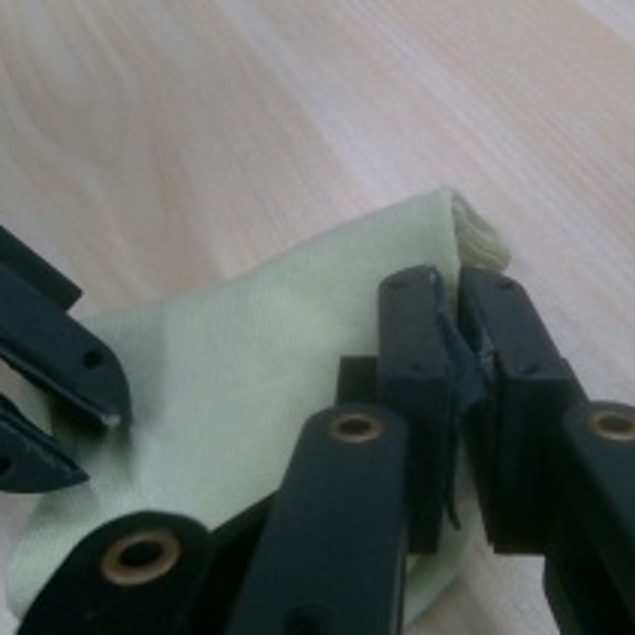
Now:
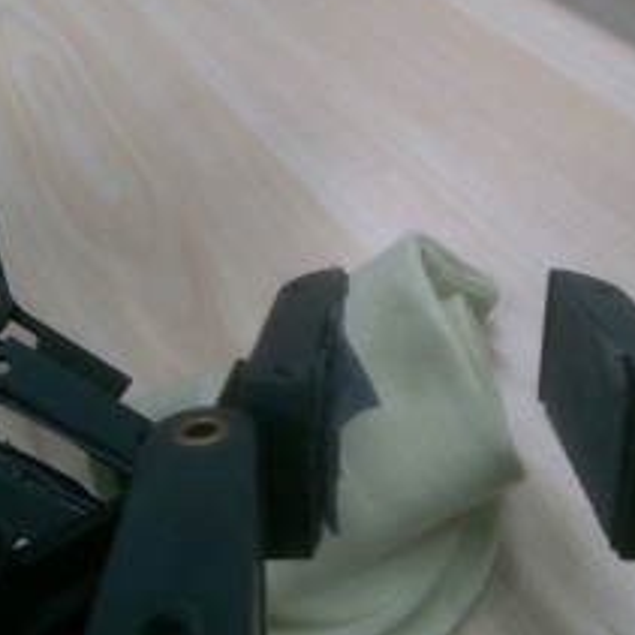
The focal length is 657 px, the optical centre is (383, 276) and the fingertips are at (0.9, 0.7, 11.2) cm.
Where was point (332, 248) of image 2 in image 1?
[322, 176]
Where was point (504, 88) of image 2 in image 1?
[526, 23]
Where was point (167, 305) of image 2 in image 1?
[129, 219]
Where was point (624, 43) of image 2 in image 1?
out of view
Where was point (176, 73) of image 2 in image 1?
out of view
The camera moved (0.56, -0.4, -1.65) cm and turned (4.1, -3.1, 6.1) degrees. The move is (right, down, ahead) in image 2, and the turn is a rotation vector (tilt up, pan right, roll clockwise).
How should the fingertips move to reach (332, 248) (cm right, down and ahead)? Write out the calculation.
In image 1: (322, 176)
Lens distortion: small
Without the rotation = (322, 176) rotated by (-4.1, 3.1, -6.1) degrees = (350, 229)
Shift in y = 229 - 248 = -19 px
Pixels from centre = 229 - 276 = -47 px
Depth = (focal length * move down - pixels from centre * move ahead) / shift = (657 * (-0.4) - (-47) * (-1.65)) / (-19) = (-262.8 - 77.55) / (-19) = -340.35 / (-19) = 17.9 cm
Right of the camera = (x - centre x) * depth / focal length = (332 - 383) * 17.9 / 657 = -1.4 cm
Down from the camera = (y - centre y) * depth / focal length = (248 - 276) * 17.9 / 657 = -0.8 cm
From the fingertips = (right, down, depth) - fingertips = (-1.4, -0.8, 17.9) - (0.9, 0.7, 11.2) = (-2.3, -1.5, 6.7) cm
Between the fingers? no
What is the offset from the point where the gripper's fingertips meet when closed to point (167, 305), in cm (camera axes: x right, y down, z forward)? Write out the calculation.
In image 1: (129, 219)
Lens distortion: small
Without the rotation = (129, 219) rotated by (-4.1, 3.1, -6.1) degrees = (167, 292)
Shift in y = 292 - 305 = -13 px
Pixels from centre = 292 - 276 = 16 px
Depth = (focal length * move down - pixels from centre * move ahead) / shift = (657 * (-0.4) - 16 * (-1.65)) / (-13) = (-262.8 - (-26.4)) / (-13) = -236.4 / (-13) = 18.2 cm
Right of the camera = (x - centre x) * depth / focal length = (167 - 383) * 18.2 / 657 = -6.0 cm
Down from the camera = (y - centre y) * depth / focal length = (305 - 276) * 18.2 / 657 = 0.8 cm
From the fingertips = (right, down, depth) - fingertips = (-6.0, 0.8, 18.2) - (0.9, 0.7, 11.2) = (-6.9, 0.1, 7.0) cm
Between the fingers? no
